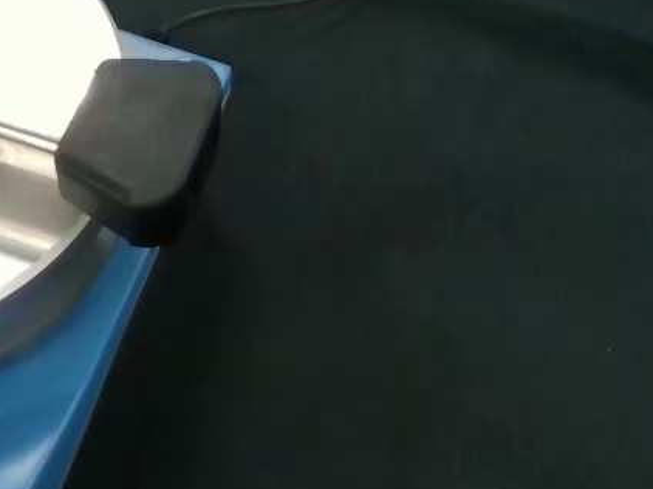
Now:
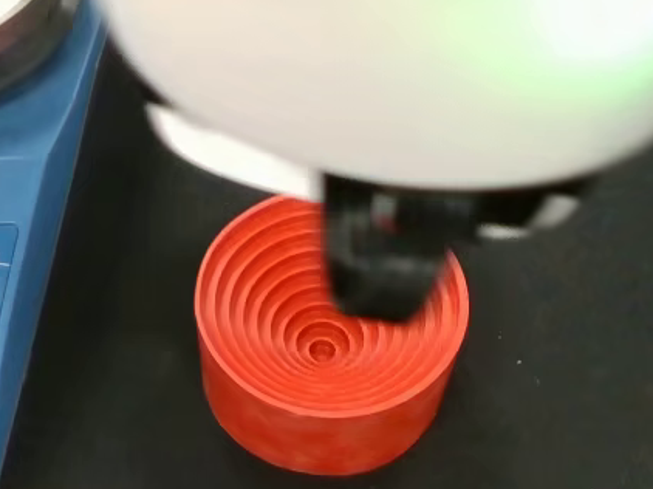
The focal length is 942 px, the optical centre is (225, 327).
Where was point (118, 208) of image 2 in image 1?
[127, 484]
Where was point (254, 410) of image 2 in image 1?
out of view
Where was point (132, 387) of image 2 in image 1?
out of view
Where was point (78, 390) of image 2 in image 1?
out of view
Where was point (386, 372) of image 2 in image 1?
out of view
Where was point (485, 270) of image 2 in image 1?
out of view
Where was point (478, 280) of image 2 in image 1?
out of view
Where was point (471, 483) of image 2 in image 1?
out of view
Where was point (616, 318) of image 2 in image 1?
out of view
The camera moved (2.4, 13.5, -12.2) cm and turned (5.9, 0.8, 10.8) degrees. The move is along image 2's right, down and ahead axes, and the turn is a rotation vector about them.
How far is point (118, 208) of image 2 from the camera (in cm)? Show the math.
Same point in image 1: (127, 484)
Lens distortion: small
Corrected for the turn = (127, 484) rotated by (-5.9, -0.8, -10.8) degrees = (152, 603)
Shift in y = 603 - 208 = 395 px
Pixels from centre = 603 - 327 = 276 px
Depth = (focal length * move down - pixels from centre * move ahead) / shift = (942 * 13.5 - 276 * (-12.2)) / 395 = (12717 - (-3367.2)) / 395 = 16084.2 / 395 = 40.7 cm
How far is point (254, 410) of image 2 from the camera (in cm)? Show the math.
Same point in image 1: out of view, so can't triangulate
Estimated depth ~ 31.6 cm
